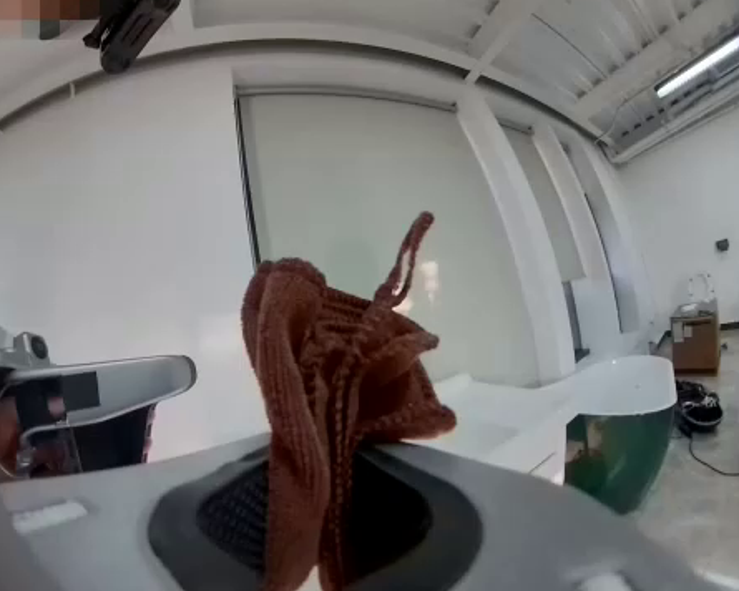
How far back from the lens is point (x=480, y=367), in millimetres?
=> About 1318 mm.
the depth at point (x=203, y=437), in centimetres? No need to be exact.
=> About 65 cm.
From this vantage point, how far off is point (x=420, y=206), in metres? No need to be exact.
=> About 1.39 m.
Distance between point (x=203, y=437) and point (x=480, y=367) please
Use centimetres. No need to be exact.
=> About 134 cm.
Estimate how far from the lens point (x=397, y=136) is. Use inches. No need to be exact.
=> About 58 in.
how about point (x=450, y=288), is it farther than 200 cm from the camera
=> No.
